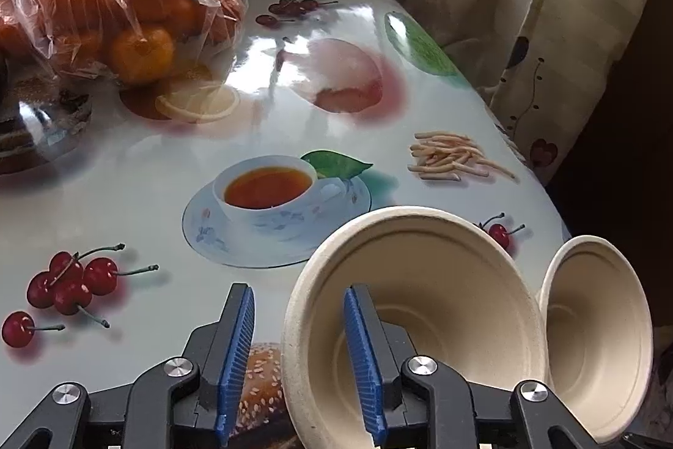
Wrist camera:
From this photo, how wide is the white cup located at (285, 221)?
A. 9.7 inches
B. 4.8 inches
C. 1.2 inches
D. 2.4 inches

D

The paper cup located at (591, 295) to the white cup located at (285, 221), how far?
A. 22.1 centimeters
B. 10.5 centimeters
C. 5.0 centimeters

A

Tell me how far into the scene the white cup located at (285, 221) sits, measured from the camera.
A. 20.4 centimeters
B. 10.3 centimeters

A

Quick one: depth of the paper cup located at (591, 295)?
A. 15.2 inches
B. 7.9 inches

B

